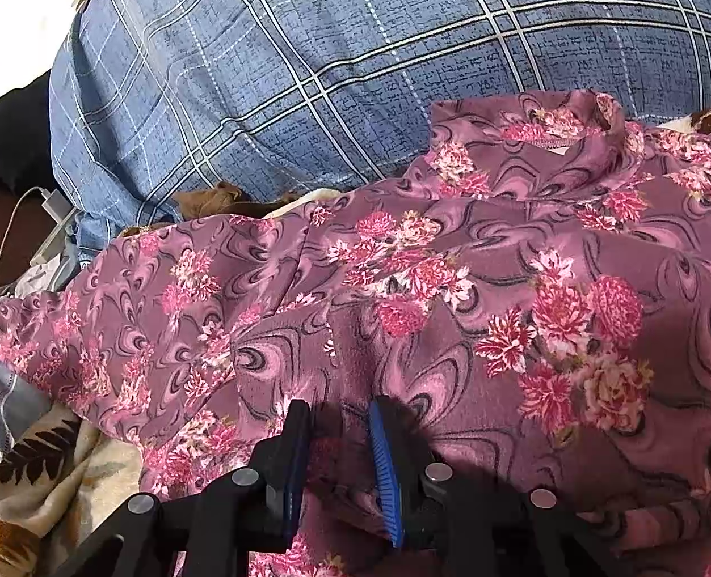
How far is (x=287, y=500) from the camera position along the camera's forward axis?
0.226 ft

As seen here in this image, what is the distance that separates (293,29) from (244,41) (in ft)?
0.152

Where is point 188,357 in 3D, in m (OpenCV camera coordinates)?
(-0.098, 0.040, 0.187)

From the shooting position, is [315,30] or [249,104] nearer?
[315,30]

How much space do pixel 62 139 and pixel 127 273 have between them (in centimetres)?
32.4

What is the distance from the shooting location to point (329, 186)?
0.913 ft

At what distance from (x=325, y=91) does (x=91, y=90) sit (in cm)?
32.4

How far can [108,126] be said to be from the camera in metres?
0.309

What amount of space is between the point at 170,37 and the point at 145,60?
4.5 centimetres

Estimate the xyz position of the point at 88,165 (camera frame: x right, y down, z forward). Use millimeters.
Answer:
(-336, -168, 331)

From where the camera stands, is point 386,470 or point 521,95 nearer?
point 386,470

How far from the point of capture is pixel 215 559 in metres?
0.046

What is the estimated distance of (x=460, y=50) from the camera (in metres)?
0.181

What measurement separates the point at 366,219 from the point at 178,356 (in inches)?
5.57

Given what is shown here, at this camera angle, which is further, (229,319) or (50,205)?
(50,205)

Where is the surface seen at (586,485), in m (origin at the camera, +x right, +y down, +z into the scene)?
(0.064, 0.051, 0.068)

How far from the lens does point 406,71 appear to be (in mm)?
201

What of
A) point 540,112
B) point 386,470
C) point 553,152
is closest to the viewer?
point 386,470

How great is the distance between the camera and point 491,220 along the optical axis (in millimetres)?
154

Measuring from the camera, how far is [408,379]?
0.370ft

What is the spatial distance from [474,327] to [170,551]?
0.109m

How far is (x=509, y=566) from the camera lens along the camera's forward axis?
52 mm

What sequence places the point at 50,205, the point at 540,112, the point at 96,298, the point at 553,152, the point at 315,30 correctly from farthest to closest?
the point at 50,205, the point at 96,298, the point at 315,30, the point at 540,112, the point at 553,152
